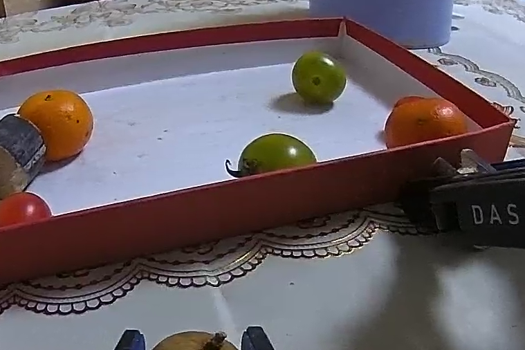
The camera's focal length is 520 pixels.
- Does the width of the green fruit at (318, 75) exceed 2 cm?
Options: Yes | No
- Yes
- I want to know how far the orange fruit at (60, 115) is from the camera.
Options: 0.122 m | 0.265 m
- 0.265 m
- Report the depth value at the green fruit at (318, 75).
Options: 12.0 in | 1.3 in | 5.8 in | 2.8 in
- 12.0 in
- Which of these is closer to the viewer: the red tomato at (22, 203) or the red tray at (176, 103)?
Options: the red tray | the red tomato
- the red tomato
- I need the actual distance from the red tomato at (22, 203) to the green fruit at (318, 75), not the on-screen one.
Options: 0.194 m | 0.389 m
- 0.194 m
